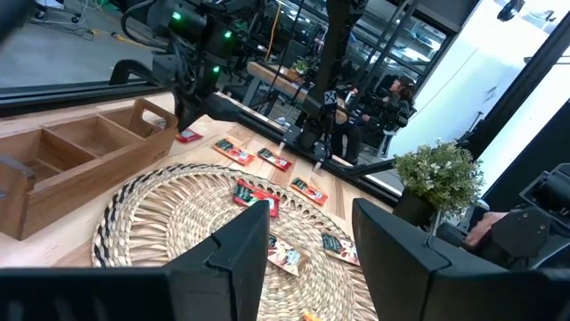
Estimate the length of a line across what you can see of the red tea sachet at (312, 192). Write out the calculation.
Physical size ≈ 7.6 cm
Endpoints: (293, 180), (324, 201)
Size in pixels = √((324 − 293)² + (201 − 180)²) = 37 px
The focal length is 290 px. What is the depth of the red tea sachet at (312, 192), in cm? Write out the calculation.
Depth = focal length × physical size ÷ size in pixels = 290 × 7.6 ÷ 37 = 59.6 cm
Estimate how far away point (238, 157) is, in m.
0.568
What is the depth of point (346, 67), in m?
0.669
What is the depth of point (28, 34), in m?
2.764
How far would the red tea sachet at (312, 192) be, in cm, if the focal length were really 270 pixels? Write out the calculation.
Depth = focal length × physical size ÷ size in pixels = 270 × 7.6 ÷ 37 = 55.5 cm
